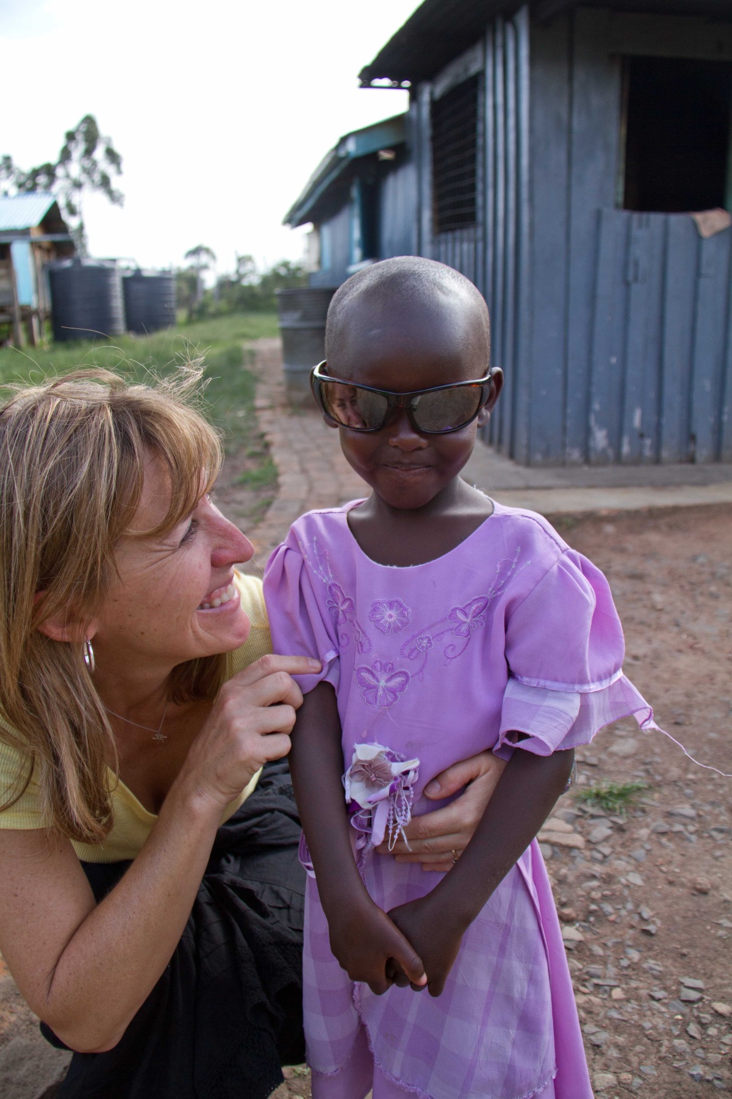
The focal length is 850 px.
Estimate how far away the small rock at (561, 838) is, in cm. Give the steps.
Edges: (537, 835), (584, 841)
Real span ≈ 14.4 cm
Apparent span = sqrt((584 - 537)^2 + (841 - 835)^2) = 47 px
Distance = focal length * real span / apparent span = 850 * 14.4 / 47 = 260.4 cm
